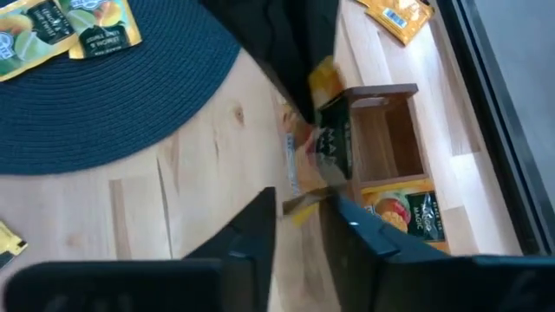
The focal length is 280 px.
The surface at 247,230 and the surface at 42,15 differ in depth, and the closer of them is the surface at 247,230.
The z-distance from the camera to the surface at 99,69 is 27 centimetres.
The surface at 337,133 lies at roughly 9 centimetres from the camera.
